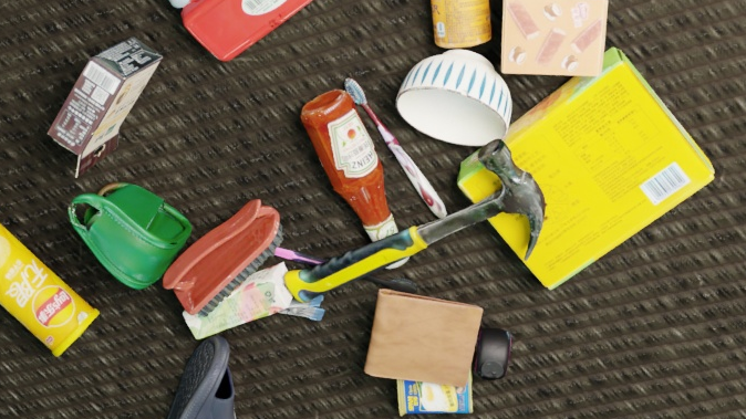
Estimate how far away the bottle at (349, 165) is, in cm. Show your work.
Opposite edges: (319, 95), (387, 236)
Physical span across the view ≈ 17.0 cm
Span in the image = √((387 - 319)² + (236 - 95)²) = 157 px
Focal length ≈ 1020 px
Depth = focal length · physical span / span in the image = 1020 · 17.0 / 157 = 110.4 cm
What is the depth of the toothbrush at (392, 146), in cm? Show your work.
Opposite edges: (345, 79), (444, 216)
Physical span across the view ≈ 18.4 cm
Span in the image = √((444 - 345)² + (216 - 79)²) = 169 px
Depth = focal length · physical span / span in the image = 1020 · 18.4 / 169 = 111.1 cm
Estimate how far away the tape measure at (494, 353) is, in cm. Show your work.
Opposite edges: (492, 327), (492, 380)
Physical span across the view ≈ 5.9 cm
Span in the image = 380 - 327 = 53 px
Depth = focal length · physical span / span in the image = 1020 · 5.9 / 53 = 113.5 cm
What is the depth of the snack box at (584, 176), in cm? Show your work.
Opposite edges: (524, 263), (690, 136)
Physical span across the view ≈ 21.6 cm
Span in the image = √((690 - 524)² + (263 - 136)²) = 209 px
Depth = focal length · physical span / span in the image = 1020 · 21.6 / 209 = 105.4 cm
